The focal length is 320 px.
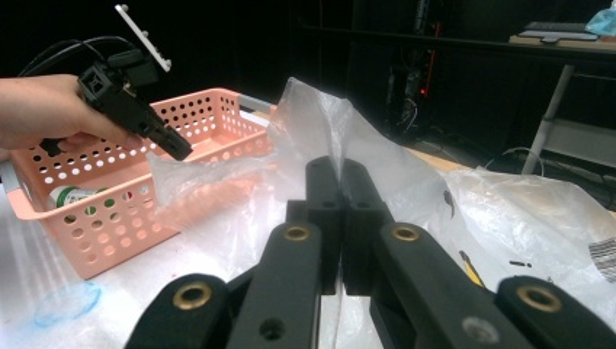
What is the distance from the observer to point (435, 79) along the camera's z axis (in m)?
1.911

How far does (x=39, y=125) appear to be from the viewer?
0.294m

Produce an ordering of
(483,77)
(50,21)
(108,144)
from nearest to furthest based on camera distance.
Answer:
(108,144), (50,21), (483,77)

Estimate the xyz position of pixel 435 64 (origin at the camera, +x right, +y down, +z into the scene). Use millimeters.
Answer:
(761, -652, 1876)

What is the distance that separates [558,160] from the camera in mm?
1441

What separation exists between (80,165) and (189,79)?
1.039 metres

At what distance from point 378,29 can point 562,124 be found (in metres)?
0.903

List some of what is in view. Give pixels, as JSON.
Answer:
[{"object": "clear plastic bag", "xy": [392, 167]}]

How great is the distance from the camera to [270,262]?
6.2 cm

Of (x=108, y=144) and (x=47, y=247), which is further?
(x=108, y=144)

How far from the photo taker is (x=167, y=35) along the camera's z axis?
47.66 inches

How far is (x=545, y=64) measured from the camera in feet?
4.516

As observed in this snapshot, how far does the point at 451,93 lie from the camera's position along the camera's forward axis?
1.857 metres

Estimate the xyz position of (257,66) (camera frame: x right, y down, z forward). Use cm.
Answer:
(-24.9, -54.2, 158.3)

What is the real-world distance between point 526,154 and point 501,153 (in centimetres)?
13.3

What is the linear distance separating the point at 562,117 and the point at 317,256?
5.603ft

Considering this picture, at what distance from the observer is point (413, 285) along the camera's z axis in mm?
56

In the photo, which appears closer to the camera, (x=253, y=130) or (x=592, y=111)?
(x=253, y=130)
